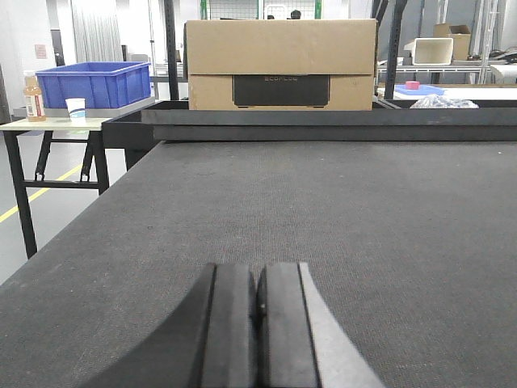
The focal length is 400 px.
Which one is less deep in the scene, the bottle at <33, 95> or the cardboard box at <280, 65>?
Closer: the cardboard box

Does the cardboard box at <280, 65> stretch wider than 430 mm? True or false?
false

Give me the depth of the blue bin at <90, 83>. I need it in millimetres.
The camera is 1571 mm from the blue bin at <90, 83>.

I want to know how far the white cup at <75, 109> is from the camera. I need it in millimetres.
Roughly 1510 mm from the viewpoint.

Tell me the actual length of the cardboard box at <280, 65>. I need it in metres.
I'd say 0.465 m.

